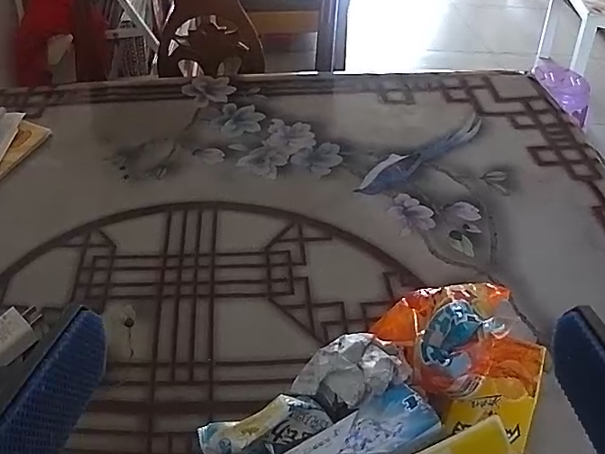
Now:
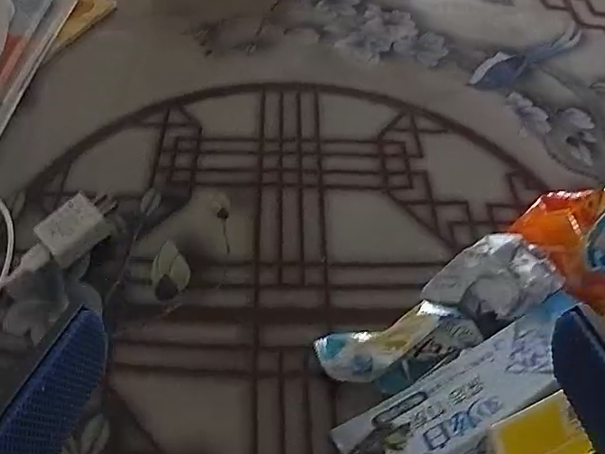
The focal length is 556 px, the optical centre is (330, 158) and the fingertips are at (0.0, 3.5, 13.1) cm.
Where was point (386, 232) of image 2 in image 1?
[266, 334]
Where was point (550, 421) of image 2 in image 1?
out of view
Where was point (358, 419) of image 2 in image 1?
out of view
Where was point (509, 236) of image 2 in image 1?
[362, 336]
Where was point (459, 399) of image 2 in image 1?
out of view
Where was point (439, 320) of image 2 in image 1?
[290, 410]
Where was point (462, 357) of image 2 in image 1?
[307, 442]
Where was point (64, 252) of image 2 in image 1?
[0, 355]
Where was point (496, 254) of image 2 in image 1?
[346, 353]
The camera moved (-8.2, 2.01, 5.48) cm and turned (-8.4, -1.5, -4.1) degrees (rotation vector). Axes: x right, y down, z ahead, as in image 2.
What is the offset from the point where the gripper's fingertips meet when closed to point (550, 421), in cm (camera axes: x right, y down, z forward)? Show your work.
In image 1: out of view, so can't triangulate
Depth by eye ≈ 21.4 cm
Right of the camera ≈ 9.8 cm
Down from the camera ≈ 11.7 cm
Offset = (right, down, depth) - fingertips = (9.8, 11.7, 21.4) - (0.0, 3.5, 13.1) = (9.8, 8.2, 8.3) cm
Would closing now pinch that exact spot? no
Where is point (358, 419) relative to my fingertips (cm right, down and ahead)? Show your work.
In image 1: out of view, so can't triangulate
Depth by eye ≈ 24.2 cm
Right of the camera ≈ 1.3 cm
Down from the camera ≈ 12.3 cm
Offset = (right, down, depth) - fingertips = (1.3, 12.3, 24.2) - (0.0, 3.5, 13.1) = (1.3, 8.8, 11.1) cm
Would closing now pinch that exact spot? no
